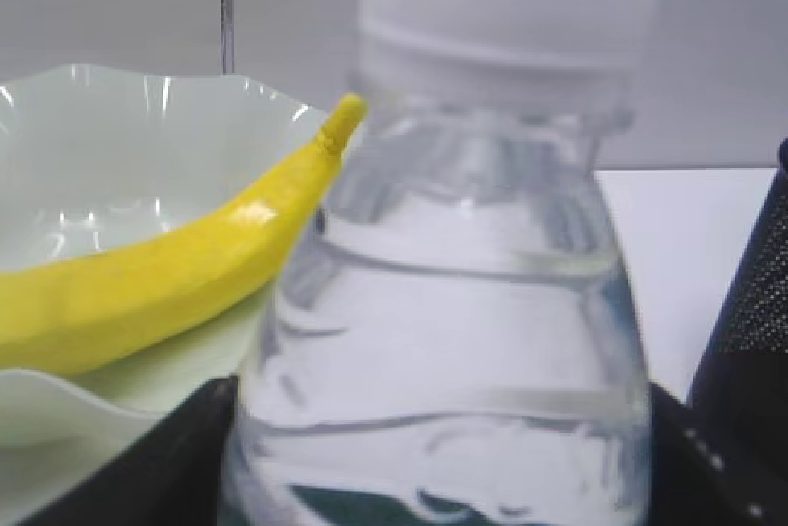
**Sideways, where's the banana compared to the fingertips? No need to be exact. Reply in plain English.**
Compared with the fingertips, the banana sits off to the side by 10 centimetres left.

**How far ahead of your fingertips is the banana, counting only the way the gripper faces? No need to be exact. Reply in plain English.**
Along the tool axis, the banana sits beyond the tool tip by 9 centimetres.

